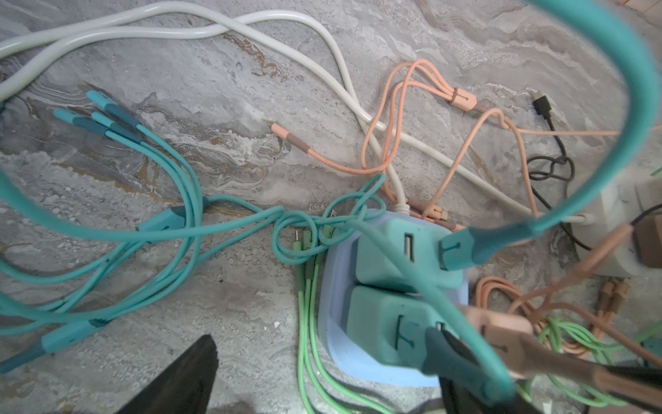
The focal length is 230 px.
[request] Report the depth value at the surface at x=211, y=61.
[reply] Approximately 17.8 cm
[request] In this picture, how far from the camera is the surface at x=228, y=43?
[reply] Approximately 18.4 cm
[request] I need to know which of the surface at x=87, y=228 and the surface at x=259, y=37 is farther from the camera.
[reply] The surface at x=259, y=37
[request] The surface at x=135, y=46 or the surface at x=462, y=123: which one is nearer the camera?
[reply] The surface at x=135, y=46
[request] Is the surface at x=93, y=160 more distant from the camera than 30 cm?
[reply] No
